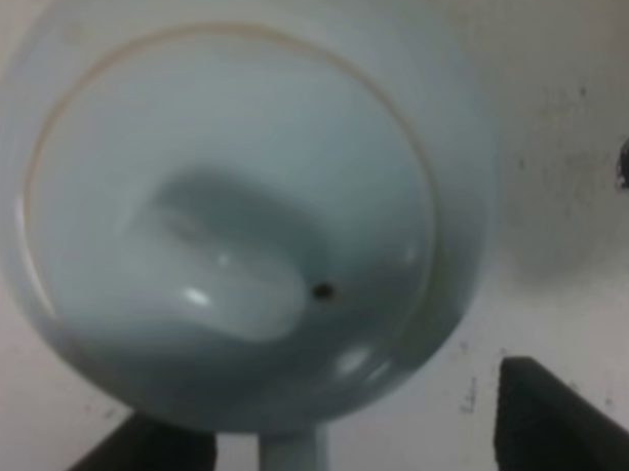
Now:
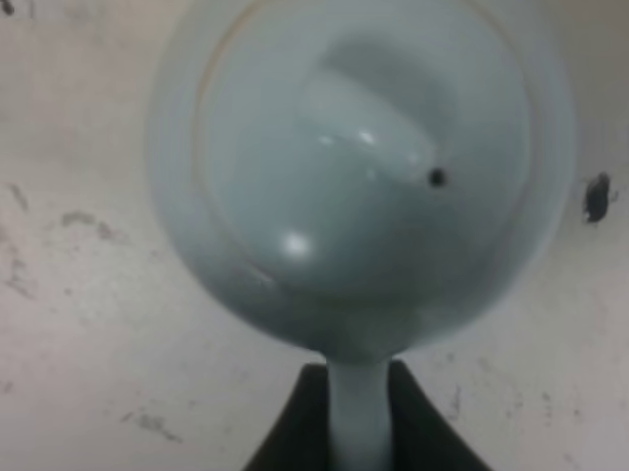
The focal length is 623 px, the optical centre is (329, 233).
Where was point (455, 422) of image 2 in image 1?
[471, 417]
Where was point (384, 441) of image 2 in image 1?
moved
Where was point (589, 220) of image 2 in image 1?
[624, 185]
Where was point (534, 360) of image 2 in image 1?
[560, 347]
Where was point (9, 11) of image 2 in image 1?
out of view
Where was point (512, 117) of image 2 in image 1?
[532, 68]
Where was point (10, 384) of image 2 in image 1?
out of view
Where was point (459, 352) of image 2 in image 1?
[474, 341]
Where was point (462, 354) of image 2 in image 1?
[477, 343]
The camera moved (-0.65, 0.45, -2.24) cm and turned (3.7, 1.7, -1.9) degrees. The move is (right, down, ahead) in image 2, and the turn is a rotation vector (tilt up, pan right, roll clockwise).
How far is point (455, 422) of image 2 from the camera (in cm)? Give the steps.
In image 1: (471, 417)
Lens distortion: small
With the camera's turn undone = (471, 417) rotated by (-3.7, -1.7, 1.9) degrees = (448, 465)
Disparity in y = 465 - 422 = 43 px
Pixels from centre = 465 - 233 = 232 px
Depth = (focal length · move down - pixels from centre · move ahead) / disparity = (623 · 0.45 - 232 · (-2.24)) / 43 = (280.35 - (-519.68)) / 43 = 800.03 / 43 = 18.6 cm
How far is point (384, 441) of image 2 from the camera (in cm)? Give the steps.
In image 1: it moved, so can't triangulate
Depth by eye ≈ 10.0 cm
